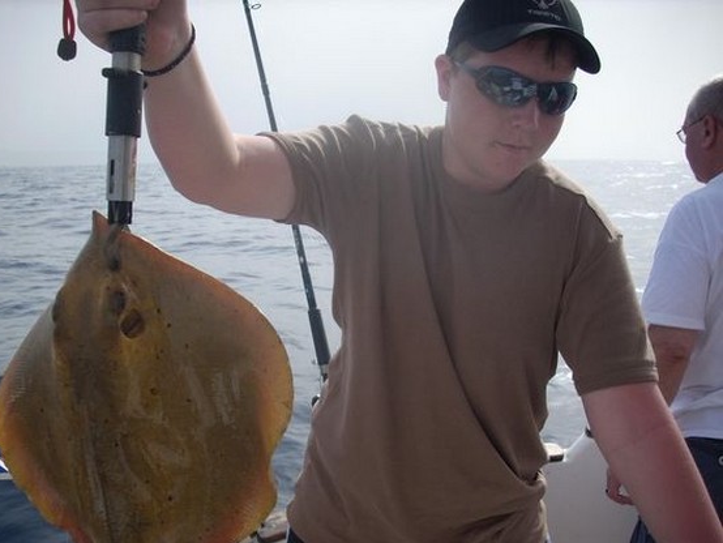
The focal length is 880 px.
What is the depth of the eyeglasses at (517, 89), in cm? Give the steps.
Edge pixels: (456, 63), (578, 91)
Real size ≈ 15.5 cm
Size in the image = sqrt((578 - 456)^2 + (91 - 63)^2) = 125 px
Distance = focal length * real size / size in the image = 880 * 15.5 / 125 = 109.1 cm
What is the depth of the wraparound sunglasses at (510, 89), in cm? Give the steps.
Edge pixels: (457, 66), (577, 92)
Real size ≈ 15.3 cm
Size in the image = sqrt((577 - 457)^2 + (92 - 66)^2) = 123 px
Distance = focal length * real size / size in the image = 880 * 15.3 / 123 = 109.5 cm
